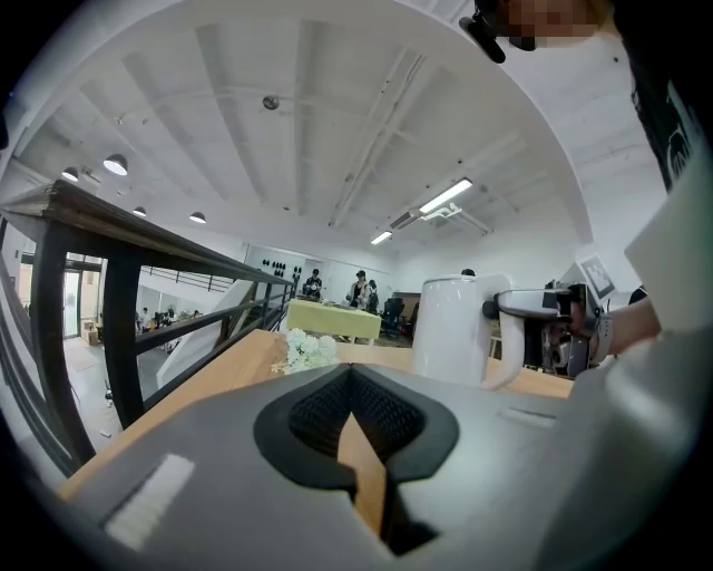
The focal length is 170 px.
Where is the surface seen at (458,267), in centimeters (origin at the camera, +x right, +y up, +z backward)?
(269.0, 39.1, -384.9)

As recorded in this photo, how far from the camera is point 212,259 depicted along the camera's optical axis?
0.467m

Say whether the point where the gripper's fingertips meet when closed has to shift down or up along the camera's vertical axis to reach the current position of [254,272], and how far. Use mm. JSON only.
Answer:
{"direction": "up", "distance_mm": 114}

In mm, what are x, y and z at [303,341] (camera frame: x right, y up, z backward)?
(-126, -152, -407)

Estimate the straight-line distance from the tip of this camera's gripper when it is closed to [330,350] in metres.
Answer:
0.366

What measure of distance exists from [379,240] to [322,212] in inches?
93.58

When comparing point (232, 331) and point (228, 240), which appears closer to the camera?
point (232, 331)

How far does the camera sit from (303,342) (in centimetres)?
40.5

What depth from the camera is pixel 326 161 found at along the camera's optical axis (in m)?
3.248

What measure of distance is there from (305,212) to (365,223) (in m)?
2.361

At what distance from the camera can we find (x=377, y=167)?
121.44 inches

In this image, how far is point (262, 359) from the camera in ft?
1.361

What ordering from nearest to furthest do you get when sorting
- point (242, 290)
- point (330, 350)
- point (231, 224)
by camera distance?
point (330, 350) < point (242, 290) < point (231, 224)

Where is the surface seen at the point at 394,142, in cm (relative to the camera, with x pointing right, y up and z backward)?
(72.6, 241.3, -234.4)

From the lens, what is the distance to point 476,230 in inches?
125.66

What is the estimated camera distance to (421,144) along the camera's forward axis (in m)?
2.184

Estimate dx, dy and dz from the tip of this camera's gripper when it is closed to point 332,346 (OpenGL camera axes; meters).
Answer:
(-0.065, -0.127, -0.345)

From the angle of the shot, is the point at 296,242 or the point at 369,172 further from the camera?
the point at 296,242

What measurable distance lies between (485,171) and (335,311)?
11.047 feet

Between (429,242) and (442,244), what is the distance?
61.5 centimetres

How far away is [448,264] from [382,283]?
2.864 meters

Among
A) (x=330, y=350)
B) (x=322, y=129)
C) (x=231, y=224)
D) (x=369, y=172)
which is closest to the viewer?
(x=330, y=350)

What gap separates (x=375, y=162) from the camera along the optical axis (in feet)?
9.631

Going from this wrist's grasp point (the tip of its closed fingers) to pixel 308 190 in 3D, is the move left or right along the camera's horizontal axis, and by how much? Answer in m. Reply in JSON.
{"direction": "left", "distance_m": 1.334}

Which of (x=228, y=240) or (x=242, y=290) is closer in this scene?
(x=242, y=290)

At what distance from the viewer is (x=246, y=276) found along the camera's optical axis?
0.866 metres

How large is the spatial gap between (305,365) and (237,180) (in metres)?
6.108
